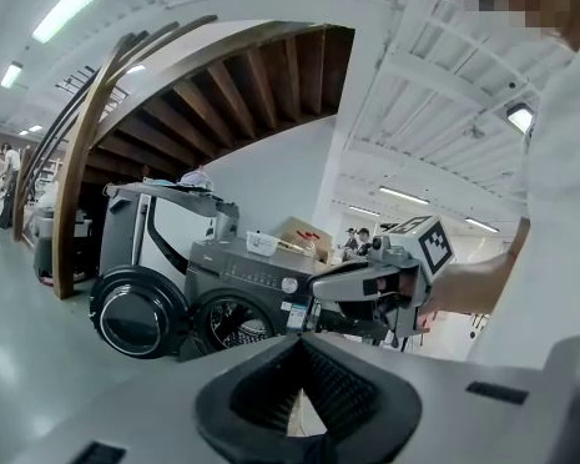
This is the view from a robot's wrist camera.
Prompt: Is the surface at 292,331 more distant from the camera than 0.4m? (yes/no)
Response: Yes

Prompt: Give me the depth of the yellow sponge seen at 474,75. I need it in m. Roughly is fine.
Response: I can't see the yellow sponge here.

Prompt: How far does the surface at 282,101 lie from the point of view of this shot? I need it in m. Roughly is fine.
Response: Maybe 1.7m.

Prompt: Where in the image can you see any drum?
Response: 232,326

